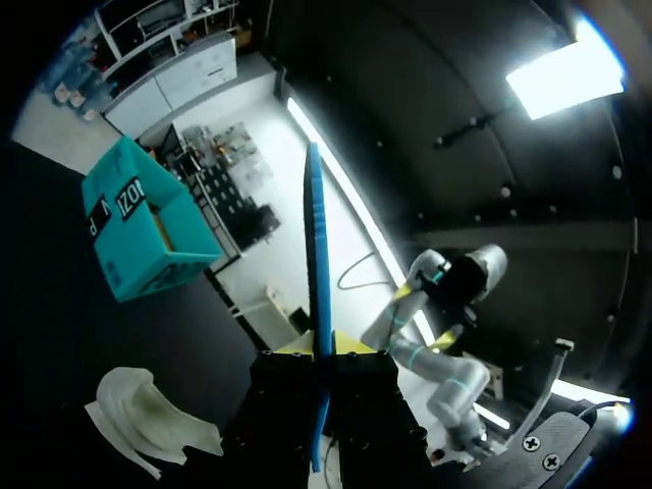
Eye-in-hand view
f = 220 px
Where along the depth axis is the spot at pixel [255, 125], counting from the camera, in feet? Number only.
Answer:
10.0
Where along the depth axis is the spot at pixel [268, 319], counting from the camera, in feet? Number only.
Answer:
10.2
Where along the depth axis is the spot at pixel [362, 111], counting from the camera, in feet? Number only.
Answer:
9.3
